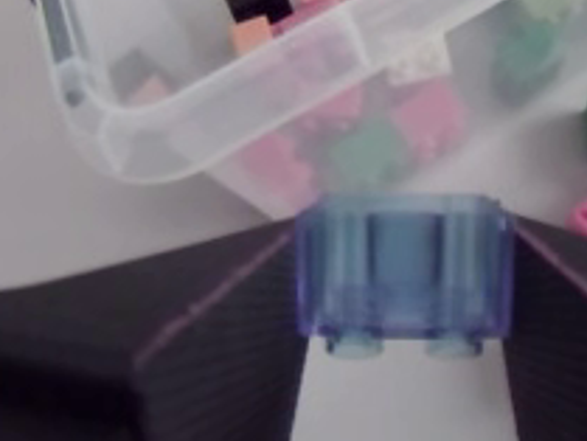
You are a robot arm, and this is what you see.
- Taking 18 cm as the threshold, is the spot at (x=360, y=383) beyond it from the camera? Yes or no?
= yes
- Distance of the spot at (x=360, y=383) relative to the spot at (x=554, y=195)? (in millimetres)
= 127
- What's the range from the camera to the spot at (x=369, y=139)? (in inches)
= 9.1
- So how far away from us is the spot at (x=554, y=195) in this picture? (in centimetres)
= 28.7
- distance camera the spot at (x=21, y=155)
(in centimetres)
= 36.8
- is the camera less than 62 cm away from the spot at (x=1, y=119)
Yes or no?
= yes
